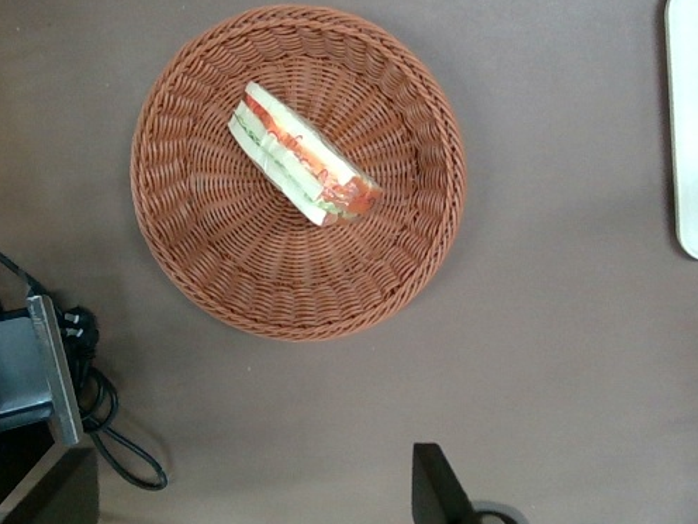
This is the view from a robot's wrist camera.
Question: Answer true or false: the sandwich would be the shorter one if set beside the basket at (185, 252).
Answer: true

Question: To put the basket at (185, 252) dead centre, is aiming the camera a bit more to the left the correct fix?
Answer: yes

